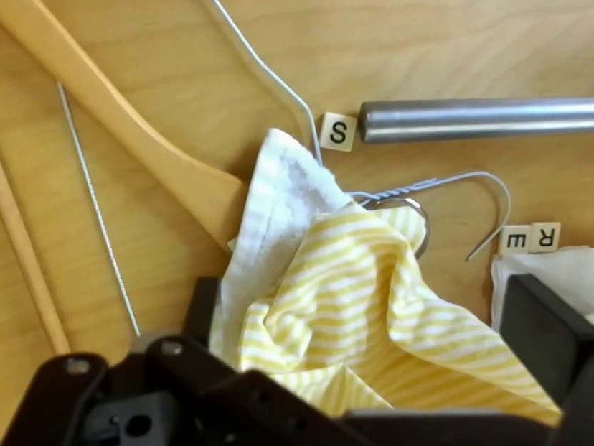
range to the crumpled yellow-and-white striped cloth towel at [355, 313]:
275 millimeters
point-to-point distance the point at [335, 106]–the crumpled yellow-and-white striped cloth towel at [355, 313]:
111 millimeters
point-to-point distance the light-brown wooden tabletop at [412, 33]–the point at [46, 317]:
248 millimeters
